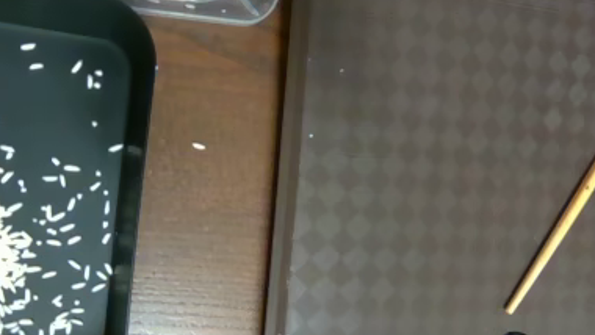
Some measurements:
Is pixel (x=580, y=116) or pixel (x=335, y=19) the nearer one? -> pixel (x=335, y=19)
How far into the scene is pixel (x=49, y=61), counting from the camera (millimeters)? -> 230
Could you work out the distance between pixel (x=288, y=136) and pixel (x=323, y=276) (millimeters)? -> 78
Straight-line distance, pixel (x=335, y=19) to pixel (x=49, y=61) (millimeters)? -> 146
